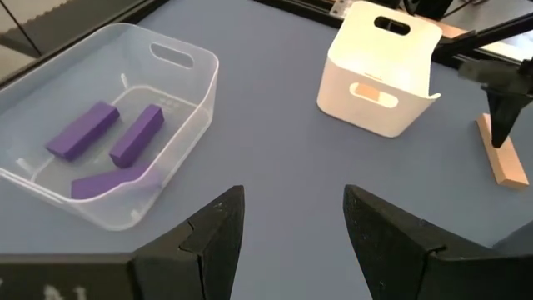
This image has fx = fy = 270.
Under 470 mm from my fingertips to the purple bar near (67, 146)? Yep
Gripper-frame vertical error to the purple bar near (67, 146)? 30 mm down
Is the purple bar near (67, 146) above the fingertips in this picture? Yep
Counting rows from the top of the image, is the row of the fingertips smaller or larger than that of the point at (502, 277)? Smaller
